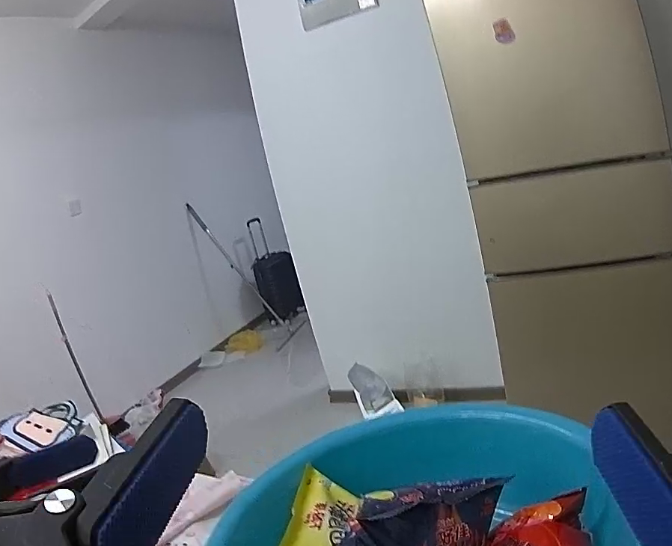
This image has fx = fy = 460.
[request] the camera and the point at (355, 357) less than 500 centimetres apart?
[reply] Yes
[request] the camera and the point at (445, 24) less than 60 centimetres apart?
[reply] No
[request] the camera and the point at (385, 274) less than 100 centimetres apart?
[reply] No
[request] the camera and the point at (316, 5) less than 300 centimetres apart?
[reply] Yes
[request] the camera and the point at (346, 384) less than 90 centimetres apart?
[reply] No
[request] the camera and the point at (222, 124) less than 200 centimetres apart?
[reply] No
